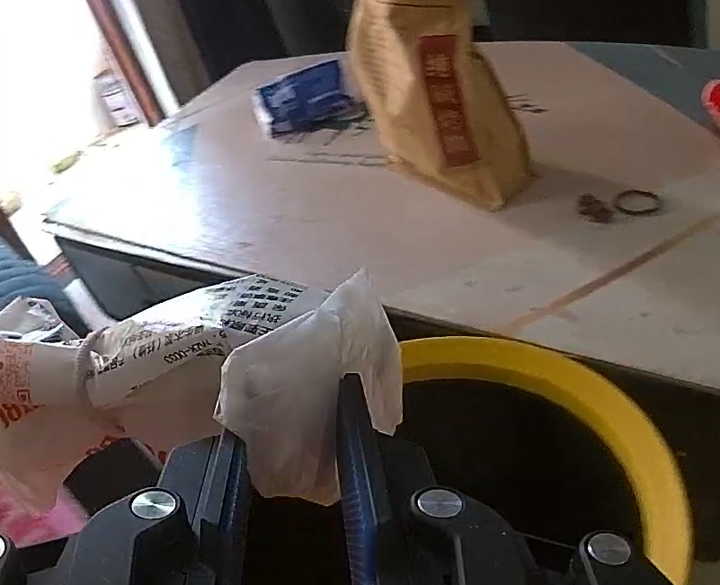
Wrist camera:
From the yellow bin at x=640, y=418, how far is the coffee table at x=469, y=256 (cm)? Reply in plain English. The Euclidean distance from the yellow bin at x=640, y=418 to the coffee table at x=469, y=256 measures 29.3 cm.
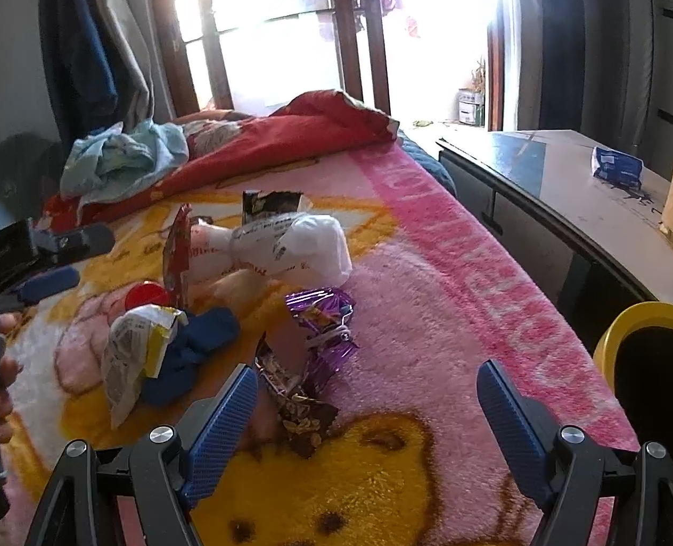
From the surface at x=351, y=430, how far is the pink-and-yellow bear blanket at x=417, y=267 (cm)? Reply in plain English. The Euclidean distance from the surface at x=351, y=430 to the pink-and-yellow bear blanket at x=417, y=267 measures 14.6 cm.
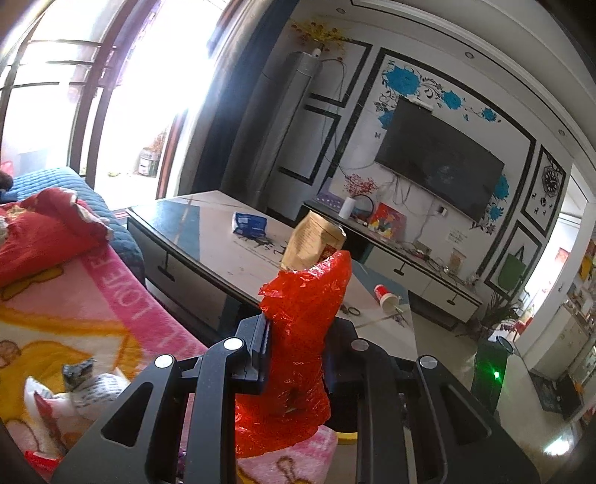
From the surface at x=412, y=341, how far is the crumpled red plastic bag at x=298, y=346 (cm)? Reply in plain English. The Euclidean distance from the surface at x=412, y=341 to the crumpled red plastic bag at x=298, y=346 measures 85.8 cm.
